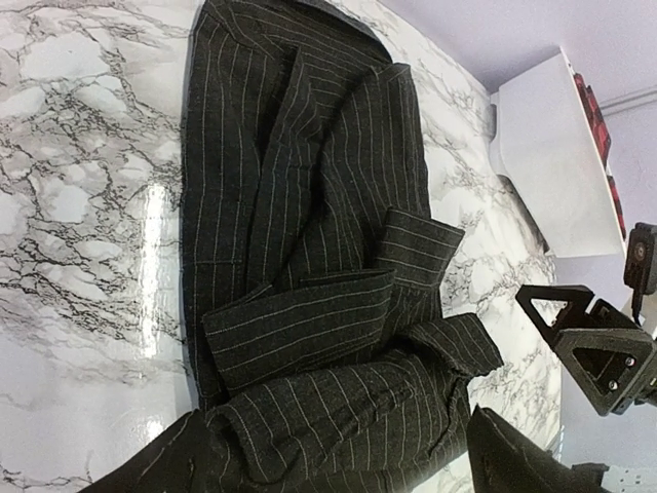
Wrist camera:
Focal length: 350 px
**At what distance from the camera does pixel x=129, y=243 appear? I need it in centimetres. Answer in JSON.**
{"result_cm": 16.7}

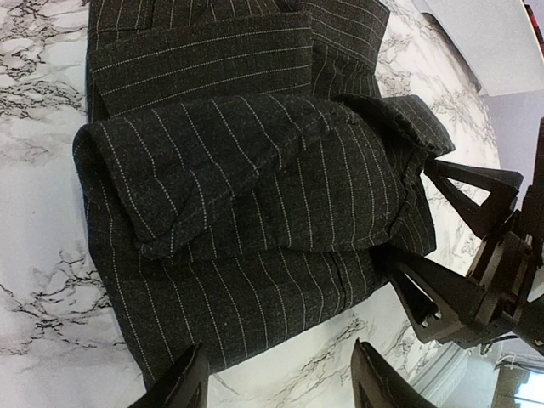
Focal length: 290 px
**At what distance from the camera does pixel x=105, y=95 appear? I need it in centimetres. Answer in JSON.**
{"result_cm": 10.4}

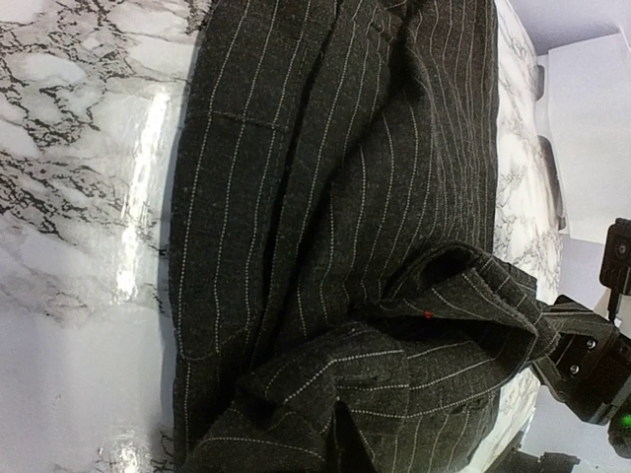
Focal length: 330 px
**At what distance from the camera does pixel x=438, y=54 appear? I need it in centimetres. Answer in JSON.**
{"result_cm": 16.7}

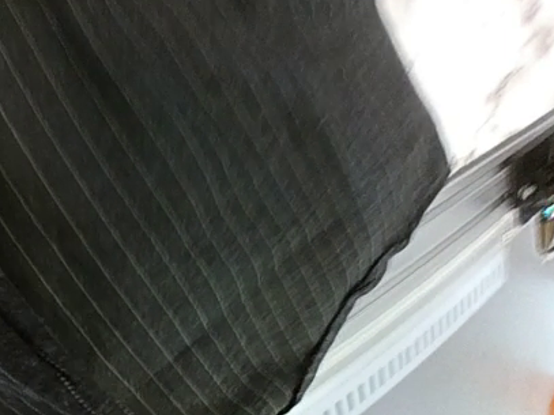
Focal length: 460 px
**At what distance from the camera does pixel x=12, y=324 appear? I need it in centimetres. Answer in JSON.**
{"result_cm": 15.2}

